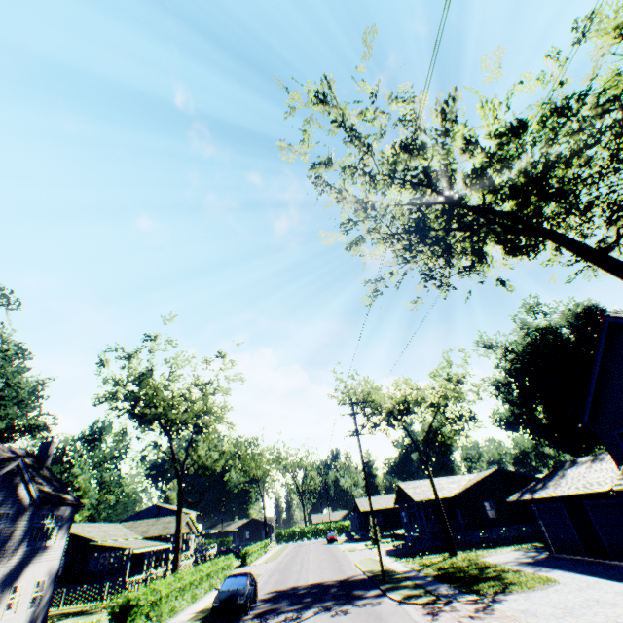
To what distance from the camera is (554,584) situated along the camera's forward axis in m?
15.1

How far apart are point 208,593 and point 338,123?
1265 inches

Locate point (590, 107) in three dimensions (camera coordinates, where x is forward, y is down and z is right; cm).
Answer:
(993, -650, 889)

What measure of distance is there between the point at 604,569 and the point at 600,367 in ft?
34.7

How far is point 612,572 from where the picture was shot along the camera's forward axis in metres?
15.7

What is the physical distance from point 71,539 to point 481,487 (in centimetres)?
4543

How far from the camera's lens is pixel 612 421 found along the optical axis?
17.4 meters

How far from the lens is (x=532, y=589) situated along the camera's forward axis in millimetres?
14656

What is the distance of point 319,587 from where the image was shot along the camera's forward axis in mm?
21266

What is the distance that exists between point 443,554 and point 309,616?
19570 millimetres

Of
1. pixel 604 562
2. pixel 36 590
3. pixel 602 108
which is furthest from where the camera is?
pixel 36 590

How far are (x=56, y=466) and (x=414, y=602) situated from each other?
74.6m

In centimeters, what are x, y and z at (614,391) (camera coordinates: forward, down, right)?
(1717, 443, 1672)

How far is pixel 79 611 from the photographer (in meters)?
23.8

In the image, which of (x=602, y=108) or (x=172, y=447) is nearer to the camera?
(x=602, y=108)

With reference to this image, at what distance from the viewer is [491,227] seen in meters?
13.2

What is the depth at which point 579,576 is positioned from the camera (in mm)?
15812

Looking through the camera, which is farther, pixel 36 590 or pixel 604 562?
pixel 36 590

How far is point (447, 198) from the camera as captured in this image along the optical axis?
10523mm

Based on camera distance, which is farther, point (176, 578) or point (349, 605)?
point (176, 578)

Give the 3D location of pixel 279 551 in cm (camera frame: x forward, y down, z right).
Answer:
(5412, 4169, -550)

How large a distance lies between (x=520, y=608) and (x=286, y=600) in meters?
13.1

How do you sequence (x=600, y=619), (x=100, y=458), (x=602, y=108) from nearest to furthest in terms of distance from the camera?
(x=602, y=108)
(x=600, y=619)
(x=100, y=458)
